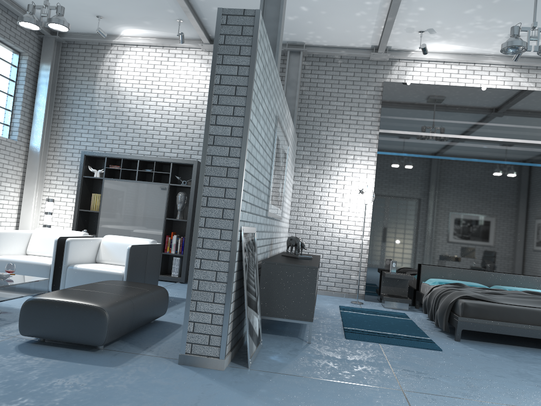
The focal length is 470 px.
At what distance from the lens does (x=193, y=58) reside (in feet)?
26.4

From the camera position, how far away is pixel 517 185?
23.5 feet

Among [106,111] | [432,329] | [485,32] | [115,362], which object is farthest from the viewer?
[106,111]

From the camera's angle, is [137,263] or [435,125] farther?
[435,125]

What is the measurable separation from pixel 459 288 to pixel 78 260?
4661 millimetres

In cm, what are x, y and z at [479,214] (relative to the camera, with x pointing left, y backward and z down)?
(-322, -719, 18)

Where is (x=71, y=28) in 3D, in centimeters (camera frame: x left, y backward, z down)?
(337, -791, -295)

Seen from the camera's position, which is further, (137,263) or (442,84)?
(442,84)

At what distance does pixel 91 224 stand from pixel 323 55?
15.8 ft

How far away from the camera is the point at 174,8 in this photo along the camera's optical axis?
6.78 metres

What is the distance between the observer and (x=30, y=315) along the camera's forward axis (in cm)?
330

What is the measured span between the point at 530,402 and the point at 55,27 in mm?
6144

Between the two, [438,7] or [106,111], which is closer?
[438,7]

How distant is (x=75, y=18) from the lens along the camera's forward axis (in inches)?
295

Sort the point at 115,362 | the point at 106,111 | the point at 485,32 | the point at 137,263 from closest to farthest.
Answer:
the point at 115,362
the point at 137,263
the point at 485,32
the point at 106,111

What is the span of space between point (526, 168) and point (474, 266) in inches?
66.9

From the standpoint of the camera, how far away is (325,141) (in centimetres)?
769

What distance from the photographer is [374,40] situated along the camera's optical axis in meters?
7.20

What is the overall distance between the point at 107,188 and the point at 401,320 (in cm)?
484

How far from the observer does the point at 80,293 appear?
3546 millimetres

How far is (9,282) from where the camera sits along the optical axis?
4.03 metres

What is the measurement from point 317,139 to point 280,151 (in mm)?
2603

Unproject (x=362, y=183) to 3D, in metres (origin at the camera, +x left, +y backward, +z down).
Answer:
(-1.48, -7.58, -0.32)
